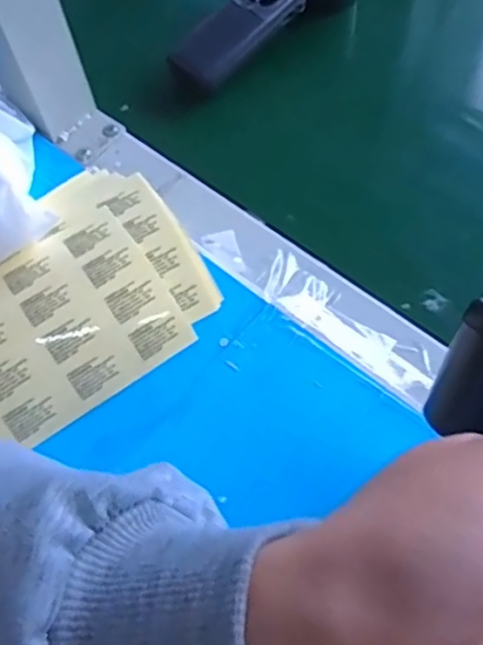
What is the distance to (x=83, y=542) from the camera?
17.5 centimetres

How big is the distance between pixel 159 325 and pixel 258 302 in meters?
0.057

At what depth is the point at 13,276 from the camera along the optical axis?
0.357 metres

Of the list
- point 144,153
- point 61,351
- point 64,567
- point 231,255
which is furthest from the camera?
point 144,153

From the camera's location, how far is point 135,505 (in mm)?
189

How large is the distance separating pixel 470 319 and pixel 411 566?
0.489 feet

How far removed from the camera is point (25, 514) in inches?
6.82

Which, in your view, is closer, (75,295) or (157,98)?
(75,295)

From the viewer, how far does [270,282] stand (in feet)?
1.257

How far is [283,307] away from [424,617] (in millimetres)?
247

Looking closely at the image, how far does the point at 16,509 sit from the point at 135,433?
0.539ft

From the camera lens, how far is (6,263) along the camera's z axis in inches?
14.18

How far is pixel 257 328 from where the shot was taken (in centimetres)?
36.4

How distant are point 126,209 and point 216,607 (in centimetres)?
26.5

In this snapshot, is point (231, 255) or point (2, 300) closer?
point (2, 300)

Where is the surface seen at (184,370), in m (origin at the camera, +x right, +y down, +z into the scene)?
(-0.030, 0.025, 0.351)

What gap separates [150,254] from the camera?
0.360 metres

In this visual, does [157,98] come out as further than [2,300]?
Yes

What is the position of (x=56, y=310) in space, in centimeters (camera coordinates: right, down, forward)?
(-9.6, -0.6, 34.4)

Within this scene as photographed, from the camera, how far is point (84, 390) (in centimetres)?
34.6

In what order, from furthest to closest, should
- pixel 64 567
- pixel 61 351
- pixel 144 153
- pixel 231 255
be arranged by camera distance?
1. pixel 144 153
2. pixel 231 255
3. pixel 61 351
4. pixel 64 567

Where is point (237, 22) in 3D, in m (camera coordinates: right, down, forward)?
(-0.003, -0.204, 0.454)

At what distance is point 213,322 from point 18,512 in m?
0.200
